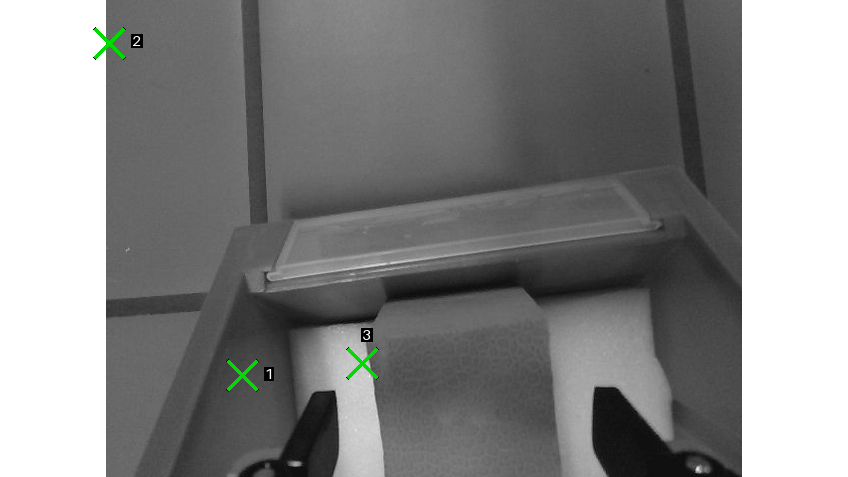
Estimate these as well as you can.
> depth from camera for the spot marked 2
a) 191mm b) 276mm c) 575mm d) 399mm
b) 276mm
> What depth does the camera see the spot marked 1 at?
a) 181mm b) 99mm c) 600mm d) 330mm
a) 181mm
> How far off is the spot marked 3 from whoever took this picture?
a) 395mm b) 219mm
b) 219mm
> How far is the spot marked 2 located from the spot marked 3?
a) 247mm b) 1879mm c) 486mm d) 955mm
a) 247mm
